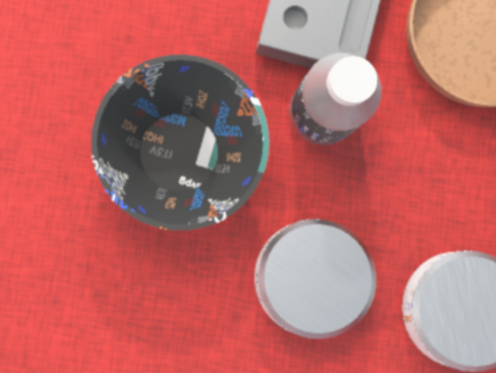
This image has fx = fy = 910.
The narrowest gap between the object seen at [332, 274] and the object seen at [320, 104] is 5.9 cm.
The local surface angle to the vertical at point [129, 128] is 28°.
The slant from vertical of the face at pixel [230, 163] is 29°.
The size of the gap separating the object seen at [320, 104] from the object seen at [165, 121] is 2.7 cm.
